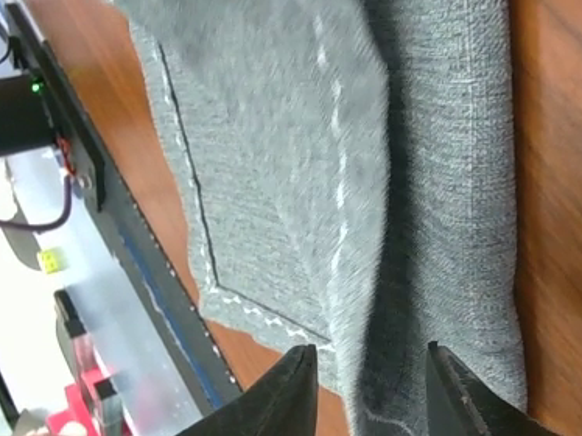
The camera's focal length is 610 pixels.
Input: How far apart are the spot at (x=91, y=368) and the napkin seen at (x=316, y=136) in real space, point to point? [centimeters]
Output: About 91.4 centimeters.
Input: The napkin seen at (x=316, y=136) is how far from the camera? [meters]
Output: About 0.205 meters.
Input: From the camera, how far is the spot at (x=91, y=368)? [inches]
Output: About 39.9 inches.
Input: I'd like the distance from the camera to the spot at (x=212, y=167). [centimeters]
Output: About 31.8 centimeters.
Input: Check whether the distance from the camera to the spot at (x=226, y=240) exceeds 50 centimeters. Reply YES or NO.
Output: NO.
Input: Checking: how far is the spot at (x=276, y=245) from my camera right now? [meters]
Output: About 0.283 meters.
